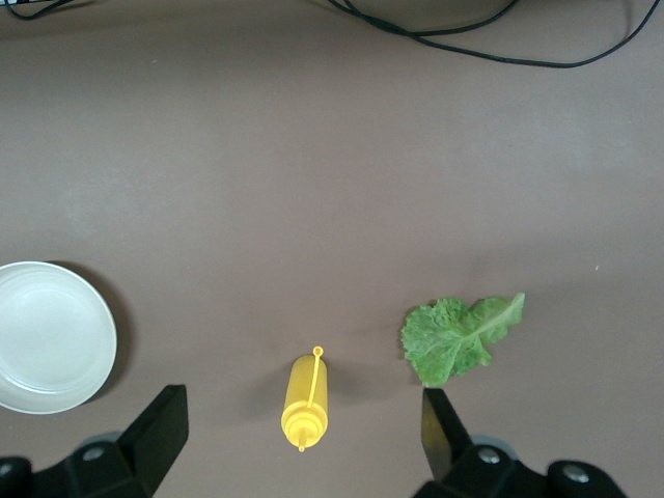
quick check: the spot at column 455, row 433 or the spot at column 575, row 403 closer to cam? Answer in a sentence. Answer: Comparing the spot at column 455, row 433 with the spot at column 575, row 403, the nearer to the camera is the spot at column 455, row 433.
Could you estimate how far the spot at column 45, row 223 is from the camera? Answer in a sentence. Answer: From where the picture was taken, the spot at column 45, row 223 is about 516 mm away.
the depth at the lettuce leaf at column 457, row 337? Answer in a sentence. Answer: In camera coordinates, the lettuce leaf at column 457, row 337 has a depth of 531 mm.
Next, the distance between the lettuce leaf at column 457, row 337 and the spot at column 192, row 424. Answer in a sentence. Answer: The lettuce leaf at column 457, row 337 and the spot at column 192, row 424 sit about 380 mm from each other.
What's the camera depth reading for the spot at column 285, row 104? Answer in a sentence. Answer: From the lens, the spot at column 285, row 104 is about 515 mm away.
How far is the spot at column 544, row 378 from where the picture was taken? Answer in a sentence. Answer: Relative to the camera, the spot at column 544, row 378 sits at a depth of 564 mm.
